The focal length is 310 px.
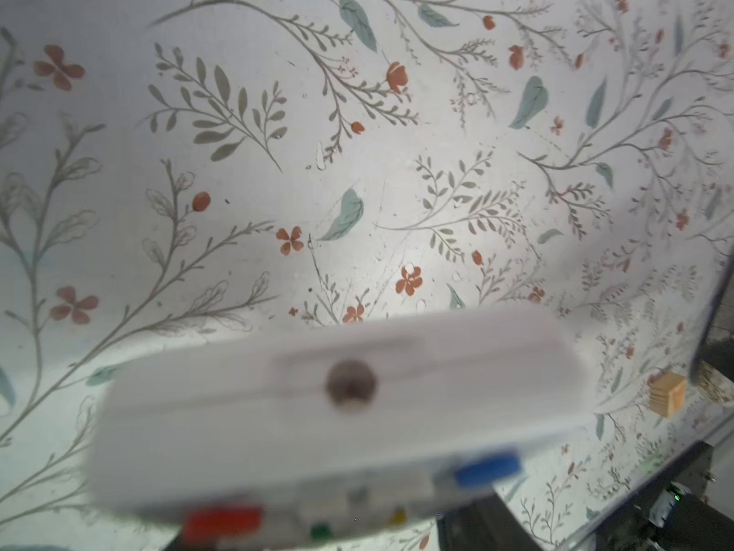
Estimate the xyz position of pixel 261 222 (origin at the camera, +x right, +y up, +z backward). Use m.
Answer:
(-0.046, 0.021, -0.133)

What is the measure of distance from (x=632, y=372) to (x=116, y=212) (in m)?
0.394

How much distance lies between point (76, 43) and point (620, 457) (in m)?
0.469

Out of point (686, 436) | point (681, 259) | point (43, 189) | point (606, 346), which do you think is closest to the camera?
point (43, 189)

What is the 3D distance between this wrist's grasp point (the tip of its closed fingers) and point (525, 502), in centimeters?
24.5

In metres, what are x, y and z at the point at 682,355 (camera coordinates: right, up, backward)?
(0.319, -0.075, -0.326)

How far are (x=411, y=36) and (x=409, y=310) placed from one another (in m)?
0.127

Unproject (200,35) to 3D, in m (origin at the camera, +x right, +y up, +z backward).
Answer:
(-0.062, 0.083, -0.111)

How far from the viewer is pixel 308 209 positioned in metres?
0.140

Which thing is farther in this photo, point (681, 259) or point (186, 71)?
point (681, 259)

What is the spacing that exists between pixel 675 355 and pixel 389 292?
13.41 inches

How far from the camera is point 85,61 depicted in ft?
0.325

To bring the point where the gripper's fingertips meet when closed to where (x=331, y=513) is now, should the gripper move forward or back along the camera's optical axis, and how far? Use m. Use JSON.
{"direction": "back", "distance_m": 0.036}

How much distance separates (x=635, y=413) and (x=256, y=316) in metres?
0.369

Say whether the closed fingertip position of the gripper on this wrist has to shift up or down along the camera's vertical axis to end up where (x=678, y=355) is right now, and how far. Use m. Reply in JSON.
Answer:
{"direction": "down", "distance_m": 0.025}

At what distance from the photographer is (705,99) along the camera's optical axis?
0.846 feet

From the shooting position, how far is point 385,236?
15.9cm

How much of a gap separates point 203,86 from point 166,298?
0.079 m

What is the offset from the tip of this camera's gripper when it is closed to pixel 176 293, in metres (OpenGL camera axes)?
(-0.074, 0.043, -0.029)

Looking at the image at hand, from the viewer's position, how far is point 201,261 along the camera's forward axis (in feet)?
0.411

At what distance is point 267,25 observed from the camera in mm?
120

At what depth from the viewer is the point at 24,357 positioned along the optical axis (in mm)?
106

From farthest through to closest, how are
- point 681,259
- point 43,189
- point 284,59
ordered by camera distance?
point 681,259 → point 284,59 → point 43,189

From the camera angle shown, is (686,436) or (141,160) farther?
(686,436)

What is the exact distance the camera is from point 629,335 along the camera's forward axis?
0.277 metres

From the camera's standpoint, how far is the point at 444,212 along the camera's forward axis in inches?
6.77
